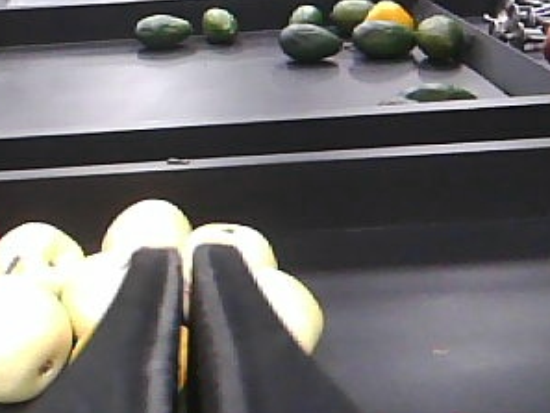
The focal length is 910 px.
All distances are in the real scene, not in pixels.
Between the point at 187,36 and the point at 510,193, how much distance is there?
797 millimetres

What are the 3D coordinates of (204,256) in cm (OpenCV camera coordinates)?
(-0.9, 0.6, 11.7)

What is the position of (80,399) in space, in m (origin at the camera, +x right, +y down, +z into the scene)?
(-0.017, 0.017, 0.082)

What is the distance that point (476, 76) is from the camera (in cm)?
130.3

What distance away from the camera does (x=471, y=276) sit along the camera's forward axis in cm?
78.4

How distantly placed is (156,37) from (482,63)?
0.523 m

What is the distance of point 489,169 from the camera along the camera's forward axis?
86.1cm

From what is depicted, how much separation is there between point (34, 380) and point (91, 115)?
2.032 ft

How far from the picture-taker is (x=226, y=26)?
1515 millimetres

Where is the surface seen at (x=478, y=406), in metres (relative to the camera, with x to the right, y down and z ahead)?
(0.127, 0.125, 0.627)

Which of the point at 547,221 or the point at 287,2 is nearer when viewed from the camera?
the point at 547,221

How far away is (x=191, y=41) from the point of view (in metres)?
1.560

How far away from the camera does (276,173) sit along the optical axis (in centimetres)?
84.2

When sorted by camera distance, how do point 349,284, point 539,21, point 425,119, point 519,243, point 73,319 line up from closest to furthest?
point 73,319 < point 349,284 < point 519,243 < point 425,119 < point 539,21

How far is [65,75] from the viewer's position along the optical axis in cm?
138.4

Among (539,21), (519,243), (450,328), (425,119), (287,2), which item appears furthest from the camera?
(287,2)

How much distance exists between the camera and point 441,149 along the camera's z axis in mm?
857

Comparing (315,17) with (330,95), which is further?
(315,17)

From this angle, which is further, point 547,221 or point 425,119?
point 425,119

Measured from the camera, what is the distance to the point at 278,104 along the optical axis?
1.210m

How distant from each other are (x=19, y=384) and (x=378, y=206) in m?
0.384

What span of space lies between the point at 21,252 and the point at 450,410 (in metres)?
0.325

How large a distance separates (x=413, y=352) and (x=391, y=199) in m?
0.211
